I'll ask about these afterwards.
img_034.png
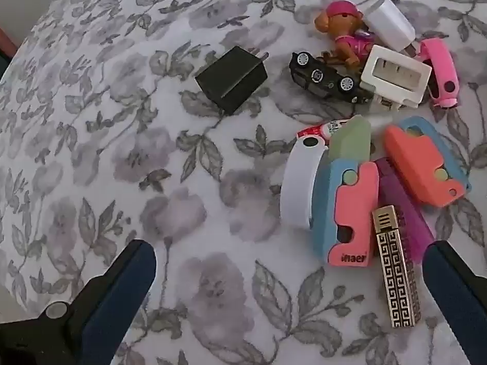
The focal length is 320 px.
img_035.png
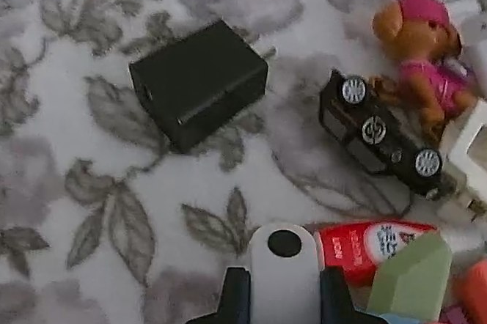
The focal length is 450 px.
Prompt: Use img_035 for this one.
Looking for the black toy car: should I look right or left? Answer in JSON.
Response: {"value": "right"}

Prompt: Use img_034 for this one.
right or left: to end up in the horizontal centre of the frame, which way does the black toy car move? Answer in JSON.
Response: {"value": "left"}

